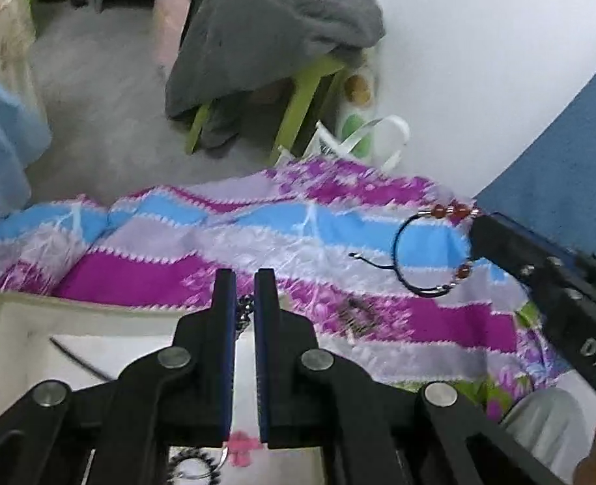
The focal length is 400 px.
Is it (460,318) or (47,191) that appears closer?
(460,318)

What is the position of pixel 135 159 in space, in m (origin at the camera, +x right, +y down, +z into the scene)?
(-0.419, -0.208, 0.957)

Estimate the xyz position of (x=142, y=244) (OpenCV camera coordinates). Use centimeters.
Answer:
(-16.6, 0.5, 40.8)

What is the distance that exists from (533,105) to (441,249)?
1.019 feet

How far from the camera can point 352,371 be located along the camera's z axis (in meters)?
0.083

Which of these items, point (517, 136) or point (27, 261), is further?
point (517, 136)

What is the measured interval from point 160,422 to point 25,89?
2.681 ft

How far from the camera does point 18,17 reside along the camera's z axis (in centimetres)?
49.5

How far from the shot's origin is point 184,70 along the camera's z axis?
2.769 feet

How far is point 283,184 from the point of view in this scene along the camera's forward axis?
603mm

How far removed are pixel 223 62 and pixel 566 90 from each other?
25.65 inches

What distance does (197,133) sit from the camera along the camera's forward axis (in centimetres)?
97.4

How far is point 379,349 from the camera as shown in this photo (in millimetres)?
461

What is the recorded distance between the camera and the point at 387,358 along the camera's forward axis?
0.460 metres

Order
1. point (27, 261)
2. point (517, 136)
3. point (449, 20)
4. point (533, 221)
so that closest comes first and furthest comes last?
point (27, 261), point (533, 221), point (517, 136), point (449, 20)

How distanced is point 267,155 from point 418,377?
817mm

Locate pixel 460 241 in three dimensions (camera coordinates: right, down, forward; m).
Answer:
(0.237, 0.005, 0.551)

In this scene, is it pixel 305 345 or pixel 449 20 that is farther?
pixel 449 20

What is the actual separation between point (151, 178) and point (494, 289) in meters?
0.807

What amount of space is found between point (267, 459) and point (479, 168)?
63.1cm

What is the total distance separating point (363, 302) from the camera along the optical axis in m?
0.476

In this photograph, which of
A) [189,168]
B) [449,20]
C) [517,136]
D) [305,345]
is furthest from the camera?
[189,168]

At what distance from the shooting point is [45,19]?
1.086 metres
